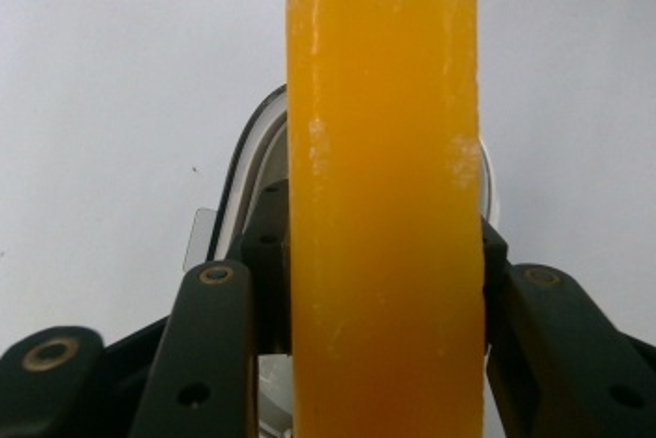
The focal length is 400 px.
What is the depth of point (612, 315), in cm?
16.9
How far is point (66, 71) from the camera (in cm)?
20.0
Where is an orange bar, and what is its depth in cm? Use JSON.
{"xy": [382, 88], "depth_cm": 7.1}
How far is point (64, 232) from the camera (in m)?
0.192
